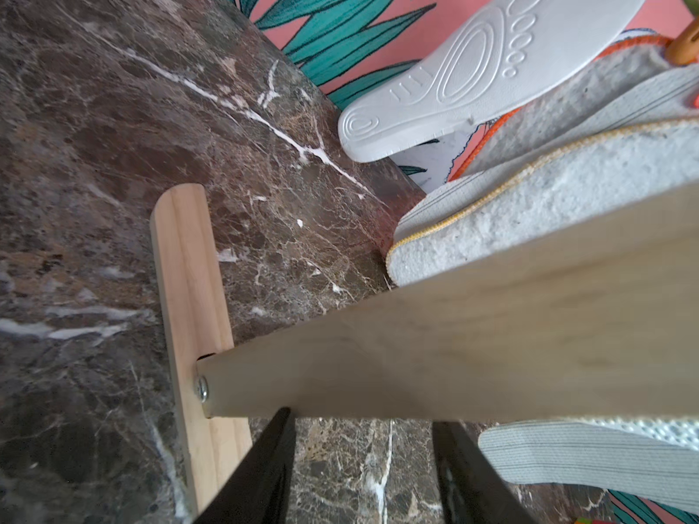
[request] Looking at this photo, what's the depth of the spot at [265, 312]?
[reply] Close to 20.6 centimeters.
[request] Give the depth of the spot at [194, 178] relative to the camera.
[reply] Around 20.2 centimeters.
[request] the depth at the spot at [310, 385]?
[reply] Depth: 8.8 centimeters.
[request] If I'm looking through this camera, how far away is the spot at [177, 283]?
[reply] 16.5 centimeters.
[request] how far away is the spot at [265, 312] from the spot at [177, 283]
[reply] I'd say 5.9 centimeters.
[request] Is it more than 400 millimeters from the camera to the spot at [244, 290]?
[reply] no
